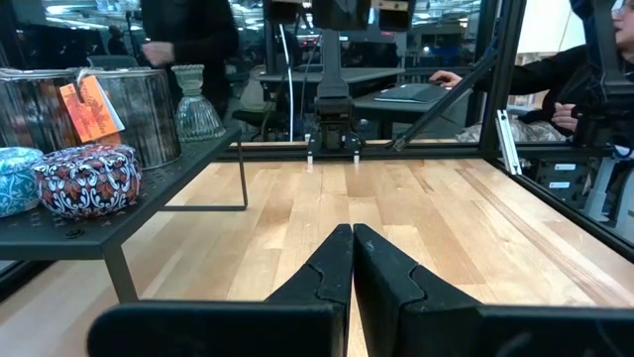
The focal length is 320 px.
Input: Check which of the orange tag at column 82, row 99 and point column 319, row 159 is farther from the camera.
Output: Point column 319, row 159
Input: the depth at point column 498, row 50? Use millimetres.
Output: 662 mm
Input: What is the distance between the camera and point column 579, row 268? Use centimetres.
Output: 38.2 cm
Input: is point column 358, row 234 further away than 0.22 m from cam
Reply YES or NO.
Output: NO
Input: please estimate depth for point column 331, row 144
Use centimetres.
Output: 75.6 cm
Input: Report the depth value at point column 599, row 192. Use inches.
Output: 23.3 in
